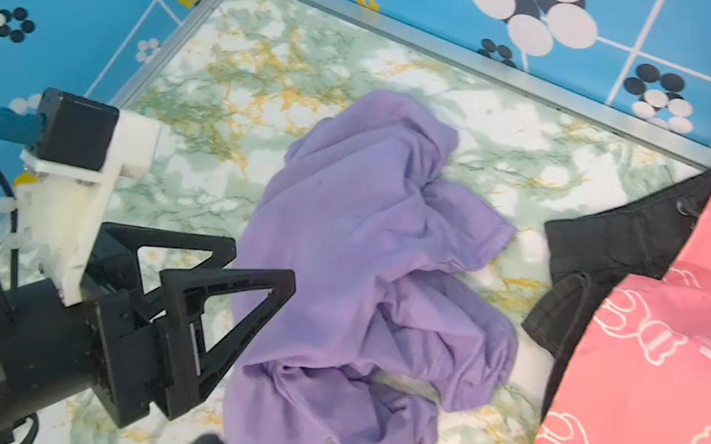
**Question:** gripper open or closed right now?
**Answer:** It looks open, with a gap between the two finger tips.

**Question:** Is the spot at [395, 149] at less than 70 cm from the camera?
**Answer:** Yes.

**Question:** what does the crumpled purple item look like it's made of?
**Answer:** Soft fabric

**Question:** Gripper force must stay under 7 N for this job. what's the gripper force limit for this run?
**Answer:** The gripper force has to stay under 7 N.

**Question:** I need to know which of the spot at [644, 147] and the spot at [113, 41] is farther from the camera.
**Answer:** The spot at [113, 41].

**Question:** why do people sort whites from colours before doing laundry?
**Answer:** So dye from the coloured clothes doesn't stain the white ones.

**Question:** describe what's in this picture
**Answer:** A black robot gripper reaches in from the left over a marble-patterned surface with a crumpled purple garment in the middle, black and pink clothing on the right, and a blue patterned backdrop behind.

